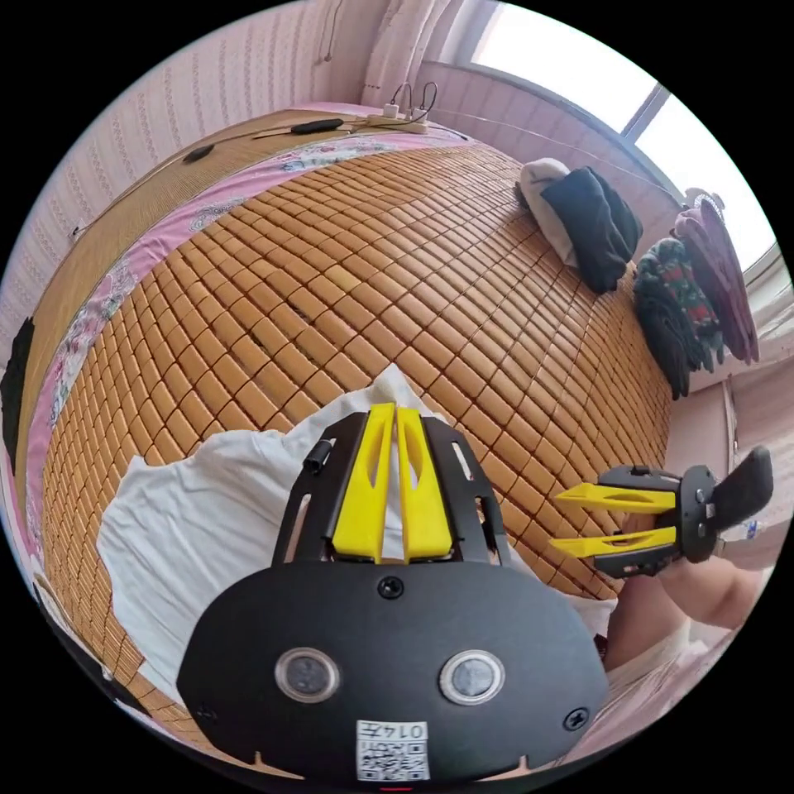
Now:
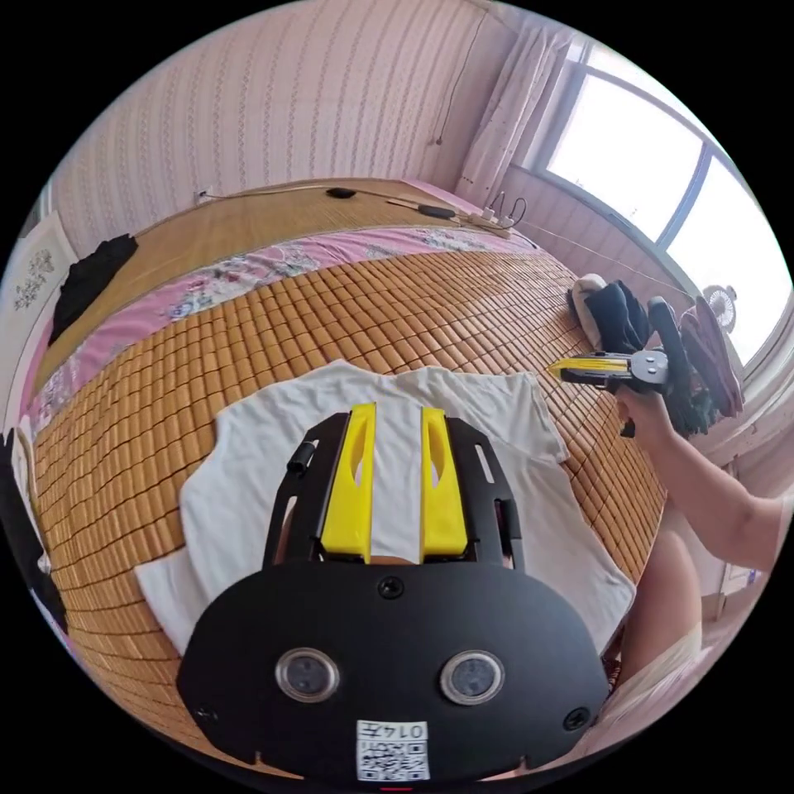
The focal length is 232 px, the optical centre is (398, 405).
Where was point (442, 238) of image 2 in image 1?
[314, 155]
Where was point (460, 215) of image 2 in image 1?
[352, 121]
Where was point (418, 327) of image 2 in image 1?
[235, 331]
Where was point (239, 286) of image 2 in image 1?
[79, 358]
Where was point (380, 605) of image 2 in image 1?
on the gripper
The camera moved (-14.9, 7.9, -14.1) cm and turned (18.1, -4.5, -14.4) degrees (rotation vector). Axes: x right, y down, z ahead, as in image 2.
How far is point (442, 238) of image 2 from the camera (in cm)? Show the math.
In image 1: (314, 155)
Lens distortion: too large to triangulate
Depth ≈ 56.9 cm
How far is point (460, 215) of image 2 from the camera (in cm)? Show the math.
In image 1: (352, 121)
Lens distortion: too large to triangulate
Depth ≈ 76.1 cm
